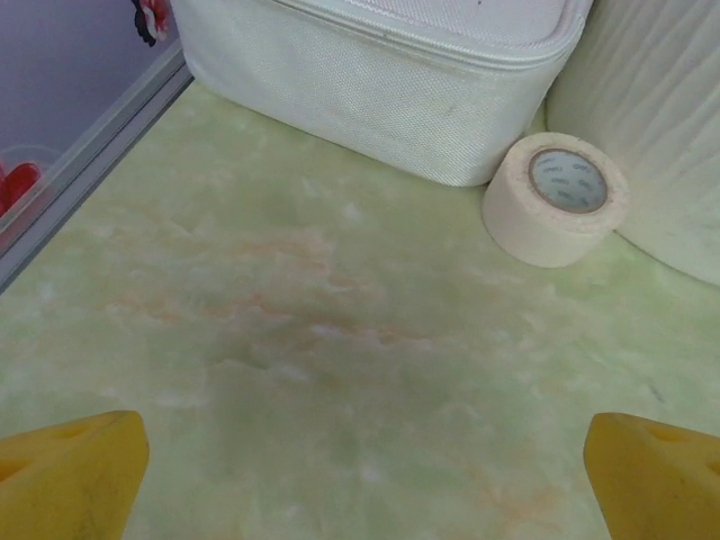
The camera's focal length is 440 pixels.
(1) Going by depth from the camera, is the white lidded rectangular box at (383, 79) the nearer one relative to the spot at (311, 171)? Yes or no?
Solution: Yes.
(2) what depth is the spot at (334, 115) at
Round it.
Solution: 0.25 metres.
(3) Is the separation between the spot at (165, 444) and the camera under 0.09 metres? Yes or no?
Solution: No.
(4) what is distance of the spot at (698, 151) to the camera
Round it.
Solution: 0.20 metres.
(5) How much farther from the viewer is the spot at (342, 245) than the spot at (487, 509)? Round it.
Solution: 0.05 metres.
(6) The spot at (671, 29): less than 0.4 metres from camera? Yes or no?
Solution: Yes.
